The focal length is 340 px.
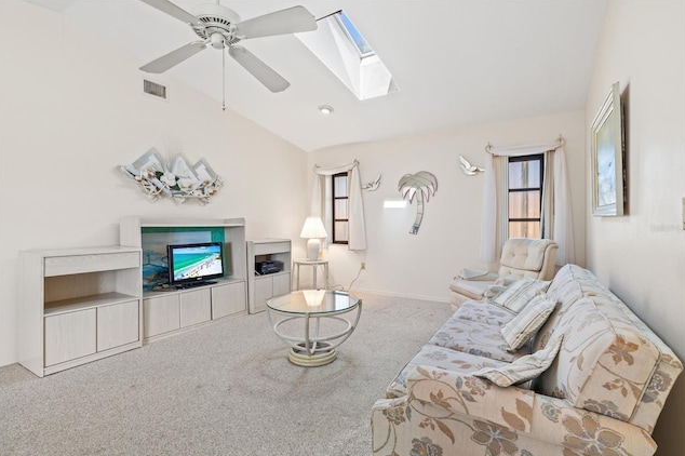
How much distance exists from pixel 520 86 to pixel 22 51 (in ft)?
15.1

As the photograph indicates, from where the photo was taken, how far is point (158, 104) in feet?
12.5

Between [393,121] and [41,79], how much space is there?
3676 mm

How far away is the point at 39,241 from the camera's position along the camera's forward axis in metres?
2.96

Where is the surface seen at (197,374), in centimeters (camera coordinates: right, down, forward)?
(-110, 111, 256)

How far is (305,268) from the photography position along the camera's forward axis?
588cm

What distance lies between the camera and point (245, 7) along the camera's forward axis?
2824 mm

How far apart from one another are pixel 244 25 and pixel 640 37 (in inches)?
82.6

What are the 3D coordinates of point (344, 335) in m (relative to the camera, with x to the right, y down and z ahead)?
(0.01, 0.87, 2.74)

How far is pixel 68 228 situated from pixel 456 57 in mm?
3950

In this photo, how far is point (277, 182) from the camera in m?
5.33

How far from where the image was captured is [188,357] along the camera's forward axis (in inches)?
114

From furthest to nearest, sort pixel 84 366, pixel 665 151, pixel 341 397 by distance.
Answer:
pixel 84 366 > pixel 341 397 > pixel 665 151

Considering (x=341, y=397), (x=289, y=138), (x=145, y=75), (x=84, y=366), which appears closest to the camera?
(x=341, y=397)

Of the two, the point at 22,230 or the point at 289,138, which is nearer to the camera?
the point at 22,230

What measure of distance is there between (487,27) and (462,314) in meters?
2.35

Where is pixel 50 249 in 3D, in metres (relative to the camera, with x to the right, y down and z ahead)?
(-2.59, 0.19, 3.00)

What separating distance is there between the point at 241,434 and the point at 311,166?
15.1 feet

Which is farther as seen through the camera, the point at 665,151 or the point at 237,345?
the point at 237,345

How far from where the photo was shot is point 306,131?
16.8 ft

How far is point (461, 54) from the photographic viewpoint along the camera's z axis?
314cm

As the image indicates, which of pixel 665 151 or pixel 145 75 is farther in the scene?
pixel 145 75

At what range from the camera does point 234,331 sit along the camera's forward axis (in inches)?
140
